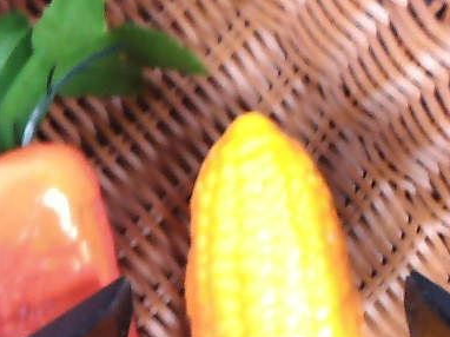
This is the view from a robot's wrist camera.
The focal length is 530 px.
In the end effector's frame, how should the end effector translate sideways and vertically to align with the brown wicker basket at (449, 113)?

Right by 48 mm, up by 32 mm

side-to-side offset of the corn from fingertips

Right by 1 mm

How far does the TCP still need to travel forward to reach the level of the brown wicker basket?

37 mm

